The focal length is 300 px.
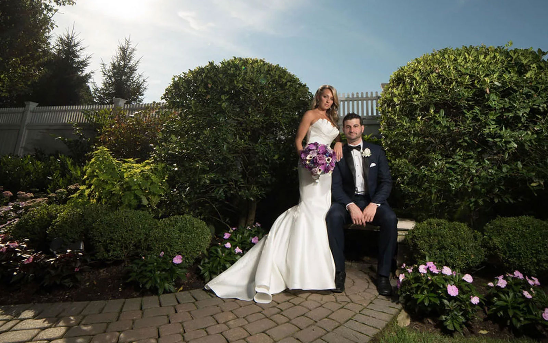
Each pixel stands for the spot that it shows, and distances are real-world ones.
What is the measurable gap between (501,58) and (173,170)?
4.97 metres

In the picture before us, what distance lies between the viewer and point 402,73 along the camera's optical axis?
4.80 meters

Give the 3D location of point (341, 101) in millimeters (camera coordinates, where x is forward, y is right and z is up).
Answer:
(9578, 2137, 2202)

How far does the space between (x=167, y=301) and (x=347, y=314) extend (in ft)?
6.02

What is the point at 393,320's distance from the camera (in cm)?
285

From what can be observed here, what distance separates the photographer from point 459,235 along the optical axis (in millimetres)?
3469

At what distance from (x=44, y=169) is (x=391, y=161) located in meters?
9.37

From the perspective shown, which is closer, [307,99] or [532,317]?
[532,317]

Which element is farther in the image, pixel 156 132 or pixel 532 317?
pixel 156 132

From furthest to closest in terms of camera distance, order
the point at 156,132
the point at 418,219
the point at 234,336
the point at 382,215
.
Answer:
1. the point at 156,132
2. the point at 418,219
3. the point at 382,215
4. the point at 234,336

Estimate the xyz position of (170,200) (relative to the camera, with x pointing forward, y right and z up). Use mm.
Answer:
(4906, -1682, -474)

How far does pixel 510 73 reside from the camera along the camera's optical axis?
406 cm

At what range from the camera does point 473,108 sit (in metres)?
4.14

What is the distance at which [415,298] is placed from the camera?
304 cm

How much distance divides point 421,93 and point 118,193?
472 cm

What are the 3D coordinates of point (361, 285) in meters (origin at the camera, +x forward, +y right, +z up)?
(3.66, 1.06, -1.37)

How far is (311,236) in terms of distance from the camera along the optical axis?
3598 mm

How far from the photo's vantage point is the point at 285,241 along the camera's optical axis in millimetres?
3680

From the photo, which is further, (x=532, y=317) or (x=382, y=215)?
(x=382, y=215)

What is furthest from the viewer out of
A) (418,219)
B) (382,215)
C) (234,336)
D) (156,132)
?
(156,132)

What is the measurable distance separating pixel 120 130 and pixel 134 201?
4.73 metres

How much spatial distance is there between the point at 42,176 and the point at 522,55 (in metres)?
11.0

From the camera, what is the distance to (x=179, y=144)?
463cm
